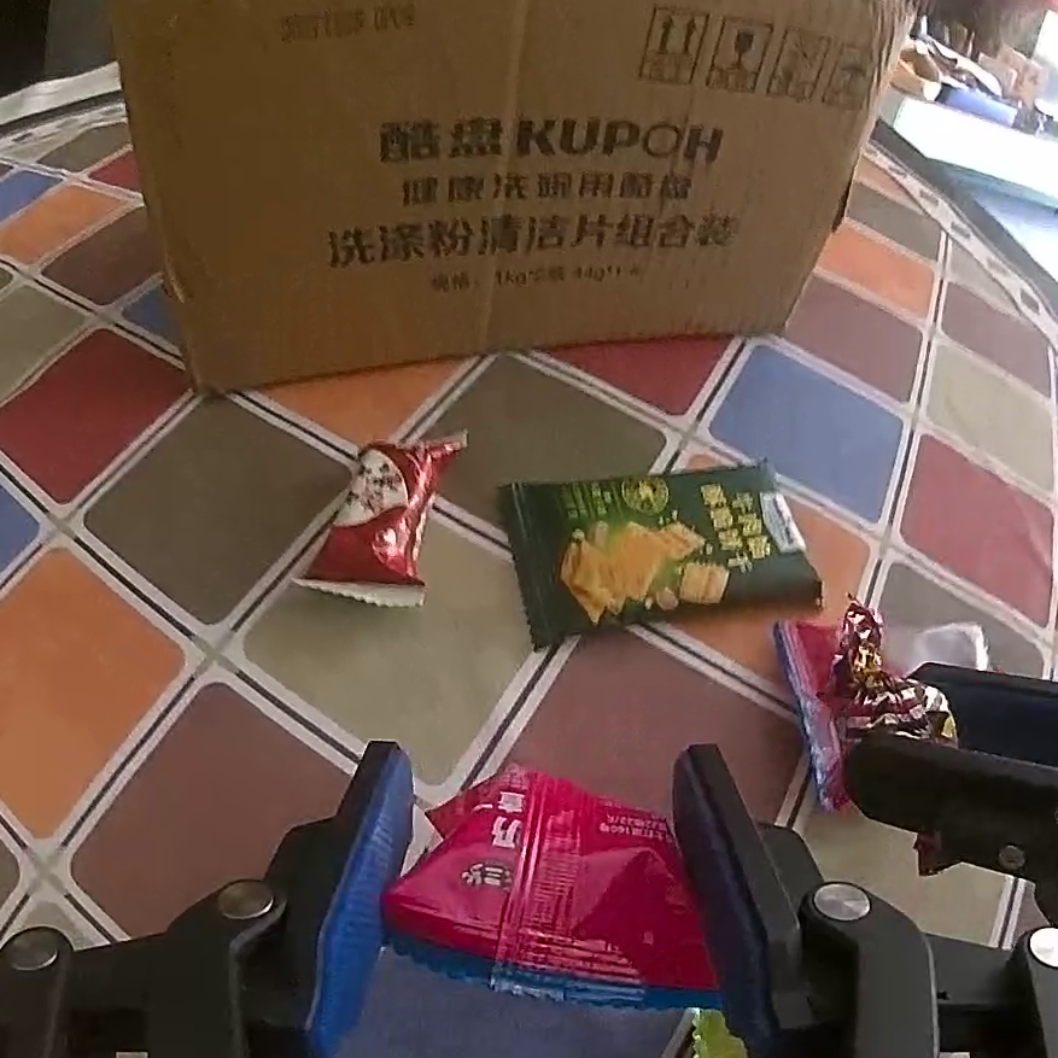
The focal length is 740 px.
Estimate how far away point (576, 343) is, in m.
0.26
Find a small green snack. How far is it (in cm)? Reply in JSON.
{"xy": [607, 551], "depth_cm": 20.2}
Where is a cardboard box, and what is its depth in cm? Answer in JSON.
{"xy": [419, 127], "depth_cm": 16.9}
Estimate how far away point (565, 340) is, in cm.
25.6
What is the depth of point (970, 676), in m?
0.13
